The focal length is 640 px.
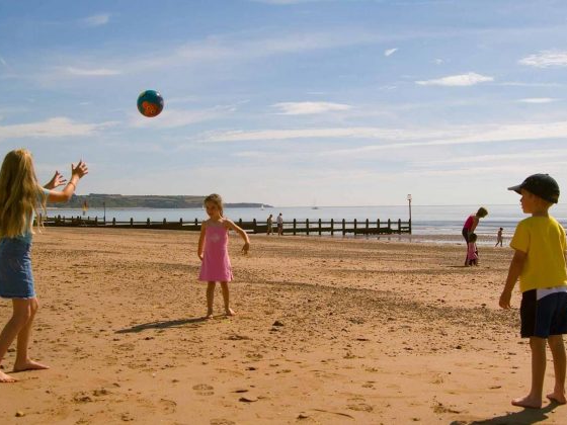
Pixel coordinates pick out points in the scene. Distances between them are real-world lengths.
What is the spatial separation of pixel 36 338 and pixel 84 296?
2701mm

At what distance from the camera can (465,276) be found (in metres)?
14.7

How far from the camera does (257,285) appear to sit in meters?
11.6

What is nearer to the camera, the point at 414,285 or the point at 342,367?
the point at 342,367

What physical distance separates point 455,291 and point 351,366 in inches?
250

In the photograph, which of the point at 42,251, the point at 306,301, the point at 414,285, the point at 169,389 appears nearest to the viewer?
the point at 169,389

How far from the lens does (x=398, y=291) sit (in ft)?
37.3

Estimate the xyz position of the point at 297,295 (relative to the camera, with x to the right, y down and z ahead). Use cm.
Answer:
(22, 134, 1029)

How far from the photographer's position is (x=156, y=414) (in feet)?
14.2

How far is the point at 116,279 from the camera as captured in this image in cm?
1142

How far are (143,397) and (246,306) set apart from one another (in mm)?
4525

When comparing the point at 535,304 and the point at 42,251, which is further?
the point at 42,251

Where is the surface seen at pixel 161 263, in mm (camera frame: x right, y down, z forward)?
(-2879, 1208, 15050)

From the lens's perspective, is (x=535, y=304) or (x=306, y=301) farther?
(x=306, y=301)

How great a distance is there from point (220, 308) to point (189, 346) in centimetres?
244

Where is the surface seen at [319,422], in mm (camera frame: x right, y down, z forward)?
(238, 1395, 4250)

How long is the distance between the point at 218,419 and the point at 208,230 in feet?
14.6

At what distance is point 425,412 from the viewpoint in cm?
449

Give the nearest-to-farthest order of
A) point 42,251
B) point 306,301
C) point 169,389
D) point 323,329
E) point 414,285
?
point 169,389
point 323,329
point 306,301
point 414,285
point 42,251

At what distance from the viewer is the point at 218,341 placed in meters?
6.80

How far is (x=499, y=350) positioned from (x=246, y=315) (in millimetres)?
3283

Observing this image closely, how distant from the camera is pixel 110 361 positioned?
581 centimetres

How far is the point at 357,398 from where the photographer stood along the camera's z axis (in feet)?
15.7
